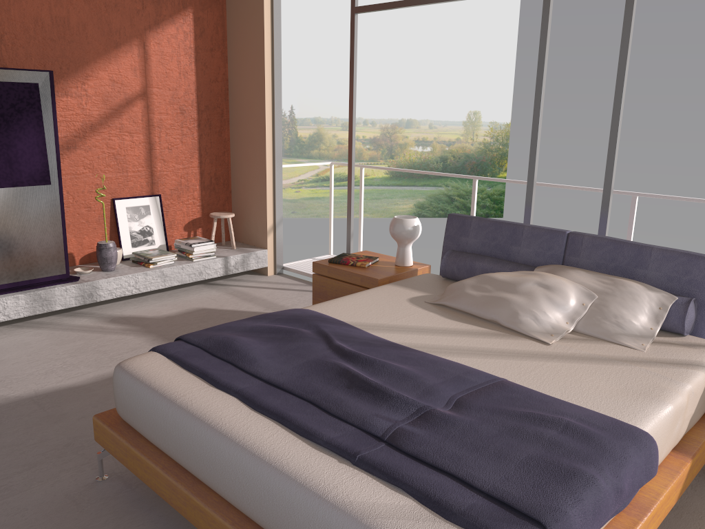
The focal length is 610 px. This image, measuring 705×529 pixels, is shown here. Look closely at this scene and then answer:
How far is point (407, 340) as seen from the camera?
286cm

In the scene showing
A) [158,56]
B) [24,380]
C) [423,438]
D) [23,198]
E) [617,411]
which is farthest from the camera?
[158,56]

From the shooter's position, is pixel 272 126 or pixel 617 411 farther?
pixel 272 126

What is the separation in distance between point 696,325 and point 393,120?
20.3 m

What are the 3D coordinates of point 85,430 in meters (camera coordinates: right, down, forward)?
(-1.36, 0.85, 3.11)

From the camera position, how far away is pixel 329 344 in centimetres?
269

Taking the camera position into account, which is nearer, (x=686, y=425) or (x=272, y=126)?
(x=686, y=425)

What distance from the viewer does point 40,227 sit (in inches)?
179

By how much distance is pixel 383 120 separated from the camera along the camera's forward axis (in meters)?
22.5

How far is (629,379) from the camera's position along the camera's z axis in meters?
2.49

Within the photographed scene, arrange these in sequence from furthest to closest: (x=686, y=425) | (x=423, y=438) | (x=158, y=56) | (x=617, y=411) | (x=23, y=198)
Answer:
(x=158, y=56) → (x=23, y=198) → (x=686, y=425) → (x=617, y=411) → (x=423, y=438)

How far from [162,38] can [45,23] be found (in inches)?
39.2

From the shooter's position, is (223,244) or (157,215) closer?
(157,215)

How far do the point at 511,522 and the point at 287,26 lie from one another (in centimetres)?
2188

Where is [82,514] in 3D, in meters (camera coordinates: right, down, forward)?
(-1.09, 1.01, 2.47)

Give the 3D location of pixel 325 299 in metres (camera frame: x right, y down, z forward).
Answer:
(-0.19, 0.25, 4.30)

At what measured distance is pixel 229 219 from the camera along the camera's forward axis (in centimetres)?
593

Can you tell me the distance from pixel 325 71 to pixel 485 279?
19895 millimetres

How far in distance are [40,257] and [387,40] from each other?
1936 centimetres

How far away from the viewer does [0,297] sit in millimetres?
4337

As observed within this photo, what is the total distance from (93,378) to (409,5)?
3.41 metres

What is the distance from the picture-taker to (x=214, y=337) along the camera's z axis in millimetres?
2730

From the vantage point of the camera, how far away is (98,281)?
4.83m
